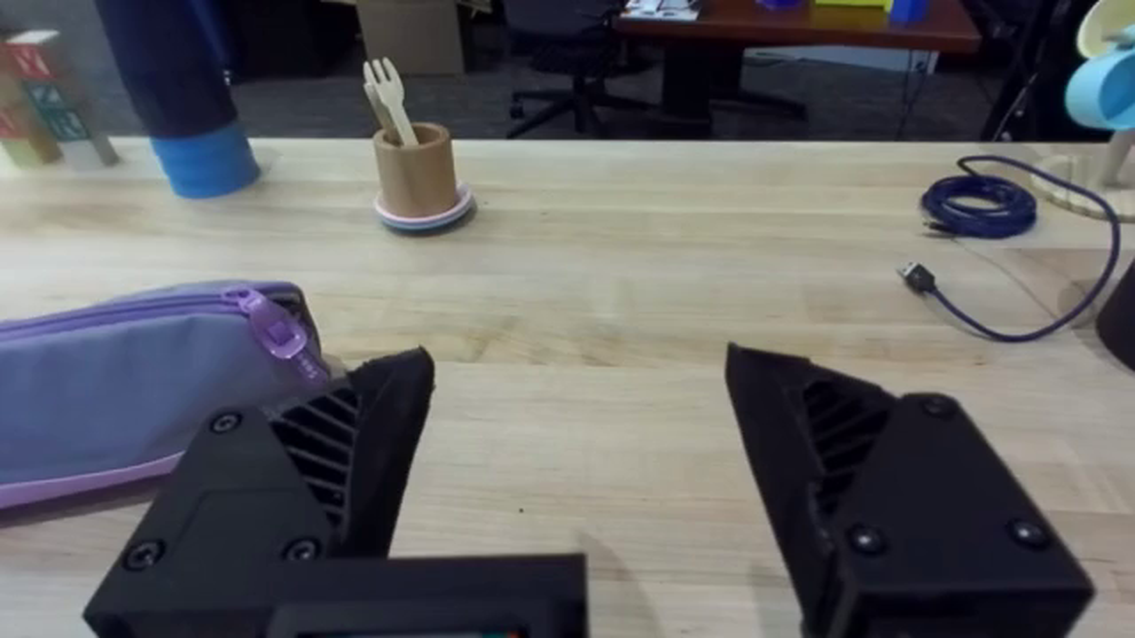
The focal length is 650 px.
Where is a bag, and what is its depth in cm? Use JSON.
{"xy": [125, 369], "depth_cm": 30.2}
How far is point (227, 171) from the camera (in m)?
0.570
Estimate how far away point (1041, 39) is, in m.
1.885
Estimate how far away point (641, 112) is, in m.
2.723
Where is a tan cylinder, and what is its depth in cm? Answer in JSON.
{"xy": [415, 167], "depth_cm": 48.8}
